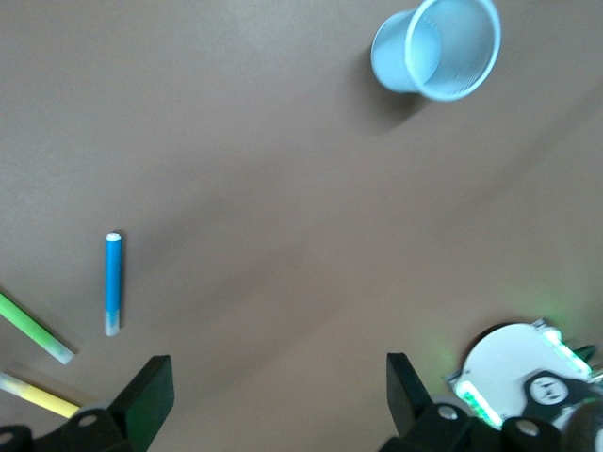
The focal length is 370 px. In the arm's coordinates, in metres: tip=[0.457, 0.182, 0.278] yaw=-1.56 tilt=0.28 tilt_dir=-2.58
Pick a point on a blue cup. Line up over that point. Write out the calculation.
Blue cup: at (437, 46)
Spot straight below the gripper: (254, 195)
Gap right in the image ≈ 0.206 m
Gap up in the image ≈ 0.160 m
Image right, in the arm's axes = (cos(yaw), sin(yaw)) = (cos(-1.56), sin(-1.56)) = (0.011, -1.000)
Image up, in the arm's axes = (-sin(yaw), cos(yaw)) = (1.000, 0.011)
Move = gap right × image right + gap up × image up = 0.206 × (0.011, -1.000) + 0.160 × (1.000, 0.011) = (0.162, -0.204) m
Target = tip + move = (0.457, 0.182) + (0.162, -0.204) = (0.619, -0.022) m
Length of the move = √(0.162² + (-0.204)²) = 0.260 m
Lined up before moving (within 0.02 m)? 0.260 ≥ 0.02, so no
